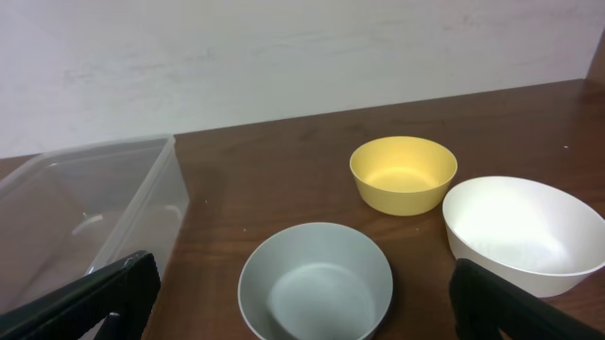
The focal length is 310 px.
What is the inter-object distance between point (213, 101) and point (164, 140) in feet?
0.745

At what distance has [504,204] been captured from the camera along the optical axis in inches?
11.79

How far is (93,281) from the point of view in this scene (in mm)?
73

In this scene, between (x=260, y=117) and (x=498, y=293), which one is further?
(x=260, y=117)

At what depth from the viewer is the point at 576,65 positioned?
539mm

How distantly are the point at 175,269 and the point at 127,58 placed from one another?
1.309ft

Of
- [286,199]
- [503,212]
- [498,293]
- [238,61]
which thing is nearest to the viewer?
[498,293]

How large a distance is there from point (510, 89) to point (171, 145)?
1.962ft

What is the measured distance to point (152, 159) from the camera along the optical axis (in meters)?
0.379

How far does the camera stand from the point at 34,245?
34.2cm

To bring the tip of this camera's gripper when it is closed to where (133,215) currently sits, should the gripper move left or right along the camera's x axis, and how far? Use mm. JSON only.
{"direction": "left", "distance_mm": 139}

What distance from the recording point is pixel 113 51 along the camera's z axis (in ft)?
1.707

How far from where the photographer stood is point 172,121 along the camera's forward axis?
0.594 meters

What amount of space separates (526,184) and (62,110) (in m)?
0.740

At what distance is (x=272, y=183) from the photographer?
0.431 m

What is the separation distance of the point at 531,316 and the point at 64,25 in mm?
670

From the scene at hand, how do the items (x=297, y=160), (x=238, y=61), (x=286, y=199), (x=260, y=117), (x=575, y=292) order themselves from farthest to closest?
(x=260, y=117) → (x=238, y=61) → (x=297, y=160) → (x=286, y=199) → (x=575, y=292)

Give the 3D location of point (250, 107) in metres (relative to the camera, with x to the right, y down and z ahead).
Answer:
(-0.092, -0.116, 0.576)

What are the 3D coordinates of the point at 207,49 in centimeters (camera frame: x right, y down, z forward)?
(-15.7, -20.3, 51.9)

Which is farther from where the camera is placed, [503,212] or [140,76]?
[140,76]

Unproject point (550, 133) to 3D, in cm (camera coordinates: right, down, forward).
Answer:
(35.8, -5.0, 43.3)

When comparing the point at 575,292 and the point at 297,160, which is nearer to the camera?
the point at 575,292

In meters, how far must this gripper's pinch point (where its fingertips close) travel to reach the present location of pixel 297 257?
0.201

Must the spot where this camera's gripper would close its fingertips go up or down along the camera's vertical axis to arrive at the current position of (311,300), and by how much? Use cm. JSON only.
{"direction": "down", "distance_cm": 8.2}

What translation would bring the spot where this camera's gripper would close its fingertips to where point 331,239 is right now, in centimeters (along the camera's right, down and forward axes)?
(2.9, 3.1, 18.9)

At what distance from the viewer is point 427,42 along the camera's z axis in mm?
514

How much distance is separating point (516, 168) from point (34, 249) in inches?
22.73
